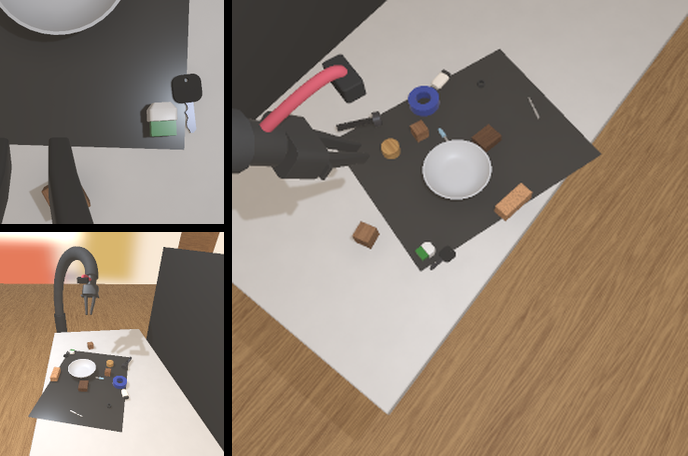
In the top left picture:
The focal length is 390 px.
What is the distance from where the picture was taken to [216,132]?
392 millimetres

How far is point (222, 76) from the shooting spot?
395mm

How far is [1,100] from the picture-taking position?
0.375 m

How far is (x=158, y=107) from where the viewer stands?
1.213 ft

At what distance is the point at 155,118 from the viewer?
36.8 cm

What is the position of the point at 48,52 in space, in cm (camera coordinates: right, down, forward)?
(-6.2, -5.7, 38.1)

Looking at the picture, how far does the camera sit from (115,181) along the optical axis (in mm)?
381

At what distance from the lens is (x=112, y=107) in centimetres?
38.4

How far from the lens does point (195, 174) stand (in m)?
0.388

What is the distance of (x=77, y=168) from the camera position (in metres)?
0.378
